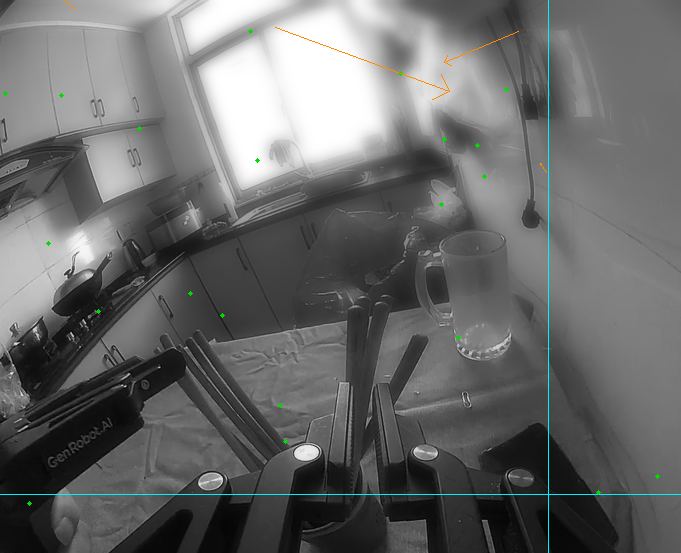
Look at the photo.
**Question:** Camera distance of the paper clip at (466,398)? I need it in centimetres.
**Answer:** 31.7 centimeters, roughly.

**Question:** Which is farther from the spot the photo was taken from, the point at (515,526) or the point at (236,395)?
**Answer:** The point at (236,395).

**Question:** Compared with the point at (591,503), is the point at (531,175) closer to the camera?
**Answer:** no

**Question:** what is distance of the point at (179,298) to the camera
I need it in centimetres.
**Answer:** Close to 148.2 centimeters.

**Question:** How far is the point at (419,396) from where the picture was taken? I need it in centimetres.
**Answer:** Estimated at 34.6 centimeters.

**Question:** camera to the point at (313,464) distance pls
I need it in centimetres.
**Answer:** Its depth is about 7.1 centimeters.

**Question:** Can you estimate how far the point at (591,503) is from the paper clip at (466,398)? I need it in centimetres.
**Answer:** Around 19.5 centimeters.

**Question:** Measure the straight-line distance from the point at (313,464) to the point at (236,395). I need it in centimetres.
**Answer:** My estimate is 16.4 centimeters.

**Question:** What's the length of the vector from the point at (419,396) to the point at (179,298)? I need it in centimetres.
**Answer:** roughly 148.0 centimeters

